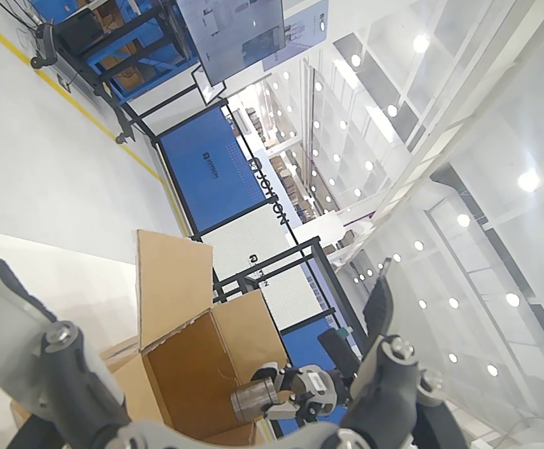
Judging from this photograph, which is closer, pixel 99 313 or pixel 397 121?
pixel 99 313

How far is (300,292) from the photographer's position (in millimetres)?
3186

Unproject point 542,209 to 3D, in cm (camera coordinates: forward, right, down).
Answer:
(443.0, 369.1, -20.0)

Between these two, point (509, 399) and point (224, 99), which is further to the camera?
point (509, 399)

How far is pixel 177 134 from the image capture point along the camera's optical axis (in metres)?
3.82

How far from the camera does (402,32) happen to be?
4543mm

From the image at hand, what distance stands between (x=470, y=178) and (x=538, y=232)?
3.983 feet

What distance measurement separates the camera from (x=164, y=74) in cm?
302.0

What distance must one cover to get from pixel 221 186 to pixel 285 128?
3.00 meters

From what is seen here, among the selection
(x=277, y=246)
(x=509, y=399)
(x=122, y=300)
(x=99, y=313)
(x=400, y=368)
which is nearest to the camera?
(x=400, y=368)

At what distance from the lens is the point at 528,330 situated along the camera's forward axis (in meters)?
5.08

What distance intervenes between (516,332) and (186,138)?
6.10 meters

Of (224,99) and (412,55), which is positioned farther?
(412,55)

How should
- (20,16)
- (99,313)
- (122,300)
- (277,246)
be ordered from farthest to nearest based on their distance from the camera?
1. (277,246)
2. (20,16)
3. (122,300)
4. (99,313)

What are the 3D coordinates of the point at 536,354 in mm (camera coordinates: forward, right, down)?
(5042, 4308, 2096)

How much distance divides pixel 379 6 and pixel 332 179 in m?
3.29

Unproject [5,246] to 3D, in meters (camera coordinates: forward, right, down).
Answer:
(0.353, -0.349, 0.027)

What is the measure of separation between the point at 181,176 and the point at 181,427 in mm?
3420

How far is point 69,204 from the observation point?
1.57 meters

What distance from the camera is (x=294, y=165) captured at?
20.644 ft

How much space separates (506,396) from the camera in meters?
5.68

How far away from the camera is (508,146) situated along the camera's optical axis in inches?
179.88

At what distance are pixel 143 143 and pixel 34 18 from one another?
1.49 m
